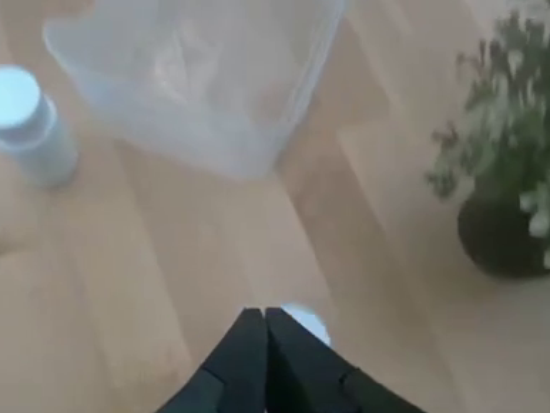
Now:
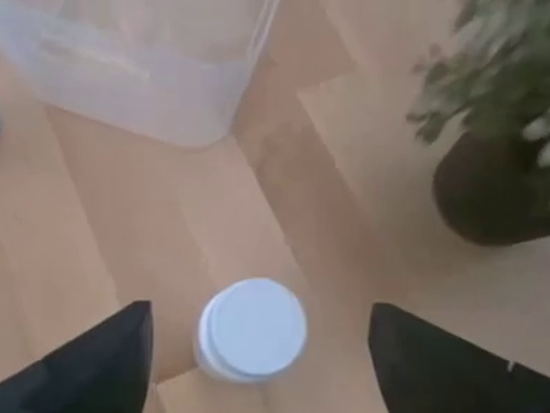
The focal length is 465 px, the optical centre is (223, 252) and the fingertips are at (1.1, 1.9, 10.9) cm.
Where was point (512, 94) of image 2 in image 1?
[511, 168]
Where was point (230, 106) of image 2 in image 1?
[274, 150]
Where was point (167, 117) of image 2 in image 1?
[219, 157]
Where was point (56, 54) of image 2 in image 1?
[129, 108]
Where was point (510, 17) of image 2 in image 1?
[509, 105]
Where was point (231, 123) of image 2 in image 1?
[274, 162]
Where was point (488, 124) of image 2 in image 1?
[493, 187]
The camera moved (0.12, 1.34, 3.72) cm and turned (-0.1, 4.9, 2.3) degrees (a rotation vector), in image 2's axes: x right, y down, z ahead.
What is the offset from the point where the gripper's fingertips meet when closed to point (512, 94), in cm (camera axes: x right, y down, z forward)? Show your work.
Match in image 1: (511, 168)
Lens distortion: small
Without the rotation = (511, 168) rotated by (0.1, -4.9, -2.3) degrees = (455, 161)
Disparity in y = 161 − 94 = 67 px
Pixels from centre = 161 − 252 = -91 px
Depth = (focal length × move down − pixels from centre × move ahead) / disparity = (465 × 1.34 − (-91) × 3.72) / 67 = (623.1 − (-338.52)) / 67 = 961.62 / 67 = 14.4 cm
Right of the camera ≈ 9.1 cm
Down from the camera ≈ -4.9 cm
Offset = (right, down, depth) − fingertips = (9.1, -4.9, 14.4) − (1.1, 1.9, 10.9) = (8.0, -6.8, 3.5) cm
Between the fingers? no
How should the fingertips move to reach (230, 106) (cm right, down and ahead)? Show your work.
Match in image 1: (274, 150)
Lens distortion: small
Without the rotation = (274, 150) rotated by (0.1, -4.9, -2.3) degrees = (230, 149)
Disparity in y = 149 − 106 = 43 px
Pixels from centre = 149 − 252 = -103 px
Depth = (focal length × move down − pixels from centre × move ahead) / disparity = (465 × 1.34 − (-103) × 3.72) / 43 = (623.1 − (-383.16)) / 43 = 1006.26 / 43 = 23.4 cm
Right of the camera = (x − centre x) × depth / focal length = (230 − 223) × 23.4 / 465 = 0.4 cm
Down from the camera = (y − centre y) × depth / focal length = (106 − 252) × 23.4 / 465 = -7.3 cm
Offset = (right, down, depth) − fingertips = (0.4, -7.3, 23.4) − (1.1, 1.9, 10.9) = (-0.7, -9.2, 12.5) cm
Between the fingers? no
